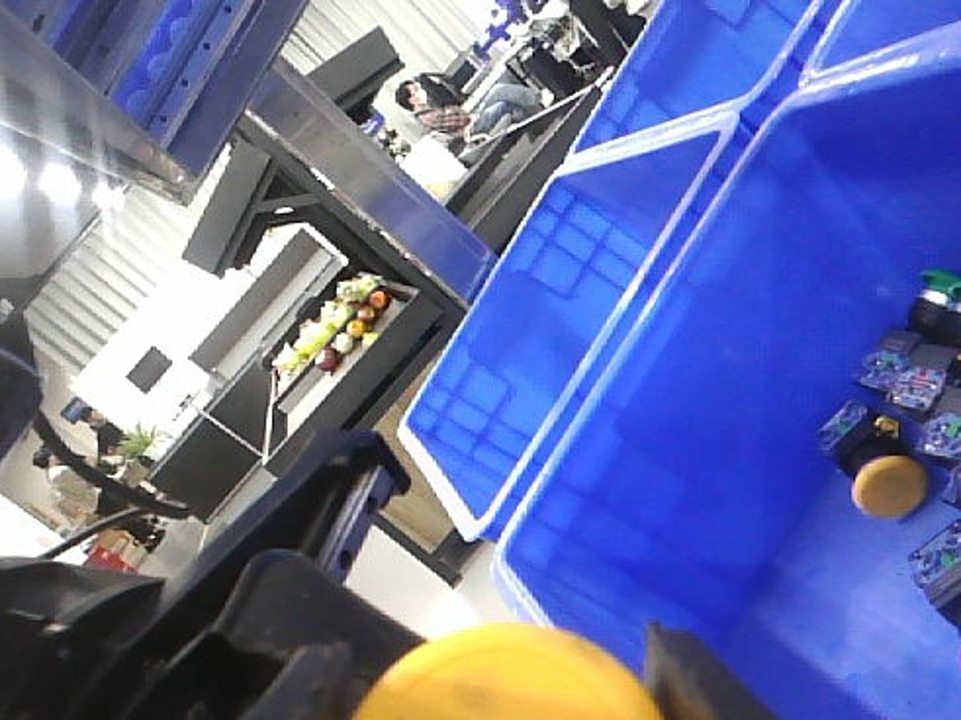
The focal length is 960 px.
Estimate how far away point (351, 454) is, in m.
0.23
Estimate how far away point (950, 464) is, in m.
0.49
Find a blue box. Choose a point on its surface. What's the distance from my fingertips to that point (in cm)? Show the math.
Where the fingertips would meet: at (503, 711), depth ≈ 11.7 cm
Blue box: at (560, 298), depth ≈ 97.2 cm
Ahead = object depth − fingertip depth = 97.2 − 11.7 = 85.5 cm
Right of the fingertips ≈ 8.0 cm
Down from the fingertips ≈ -18.3 cm
Total distance = √(ahead² + right² + down²) = √(85.5² + 8.0² + (-18.3)²) = 87.8 cm
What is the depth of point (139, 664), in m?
0.18
